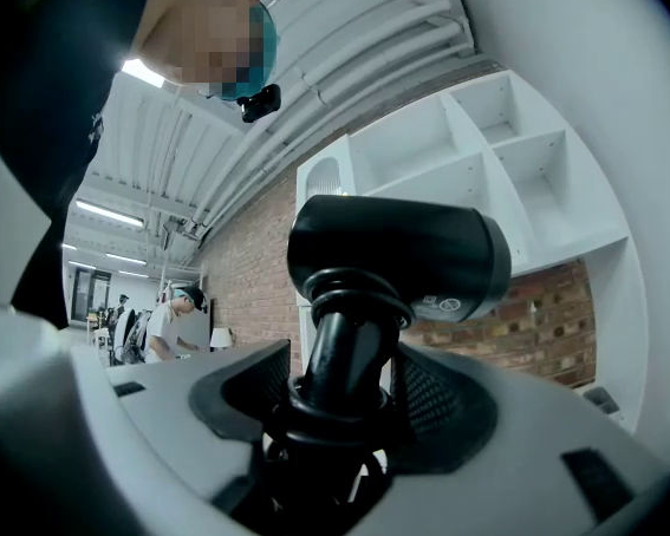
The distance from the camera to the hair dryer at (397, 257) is 0.08 m.
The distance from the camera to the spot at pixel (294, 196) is 1.34 m.
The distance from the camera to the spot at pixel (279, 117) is 1.08 m.
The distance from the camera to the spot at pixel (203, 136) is 1.34 m.
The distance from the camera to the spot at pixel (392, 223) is 0.08 m.
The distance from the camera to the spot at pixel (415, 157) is 0.68 m.
